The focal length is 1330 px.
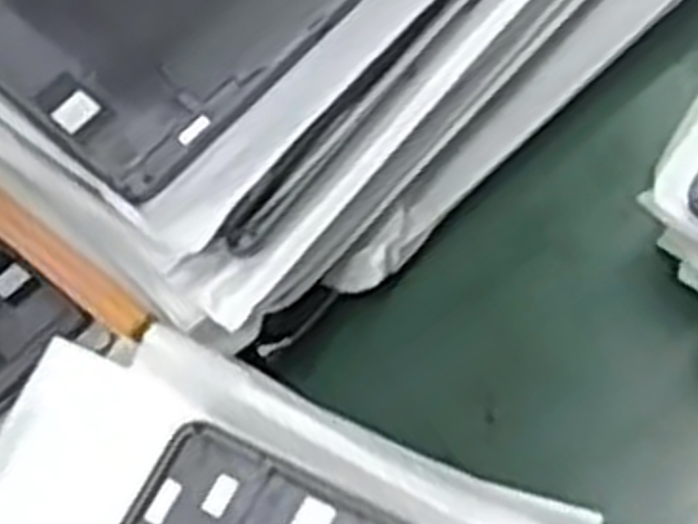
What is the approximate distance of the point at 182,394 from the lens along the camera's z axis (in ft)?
1.509

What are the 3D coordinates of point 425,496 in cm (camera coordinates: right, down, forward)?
(2.5, 7.4, 43.2)

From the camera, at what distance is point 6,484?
0.470 meters

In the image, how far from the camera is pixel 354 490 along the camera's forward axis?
43.6 centimetres

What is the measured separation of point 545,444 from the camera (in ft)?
1.651

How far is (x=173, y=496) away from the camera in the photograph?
1.478 ft

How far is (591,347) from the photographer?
20.36 inches

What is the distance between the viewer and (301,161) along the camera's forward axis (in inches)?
18.40

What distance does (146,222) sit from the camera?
0.454 metres

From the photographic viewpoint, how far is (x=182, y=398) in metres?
0.460

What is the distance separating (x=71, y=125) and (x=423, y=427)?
0.170m

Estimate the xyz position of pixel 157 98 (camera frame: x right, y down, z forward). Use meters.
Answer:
(-0.064, -0.057, 0.473)

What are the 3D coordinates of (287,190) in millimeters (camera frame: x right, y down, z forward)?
(-20, -25, 468)

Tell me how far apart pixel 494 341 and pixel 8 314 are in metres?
0.198
